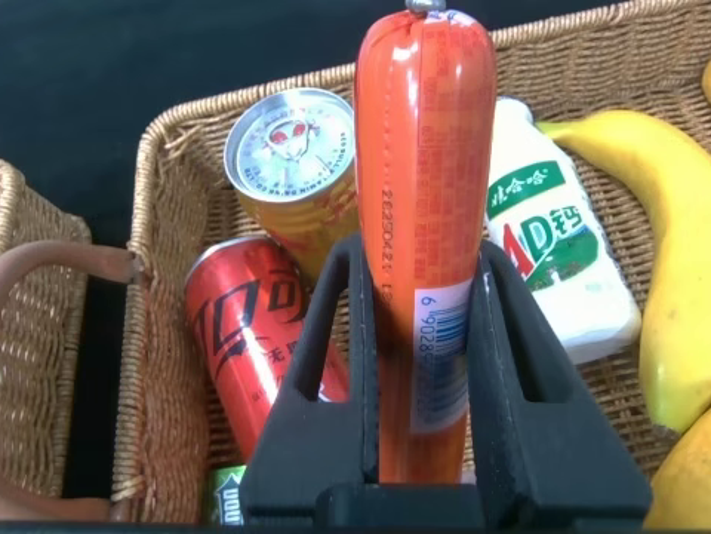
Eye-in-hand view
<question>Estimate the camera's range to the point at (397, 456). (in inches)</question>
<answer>5</answer>
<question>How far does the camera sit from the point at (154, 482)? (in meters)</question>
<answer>0.20</answer>
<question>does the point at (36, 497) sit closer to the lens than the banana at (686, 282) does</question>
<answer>yes</answer>
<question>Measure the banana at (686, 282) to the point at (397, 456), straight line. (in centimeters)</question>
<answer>15</answer>
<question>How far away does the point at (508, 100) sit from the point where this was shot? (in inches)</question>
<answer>11</answer>
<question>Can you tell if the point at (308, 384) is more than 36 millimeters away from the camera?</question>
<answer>yes</answer>
